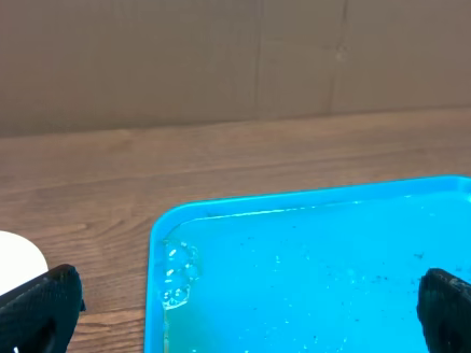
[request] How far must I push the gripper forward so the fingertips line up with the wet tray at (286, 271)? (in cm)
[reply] 17.3cm.
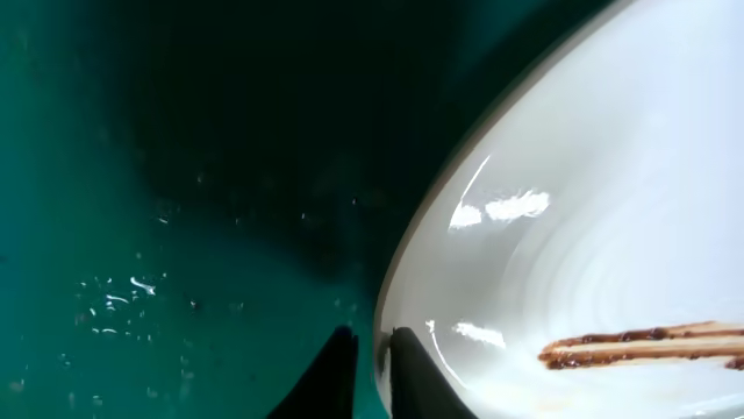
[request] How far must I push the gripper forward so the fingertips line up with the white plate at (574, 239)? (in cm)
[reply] 1.6cm.
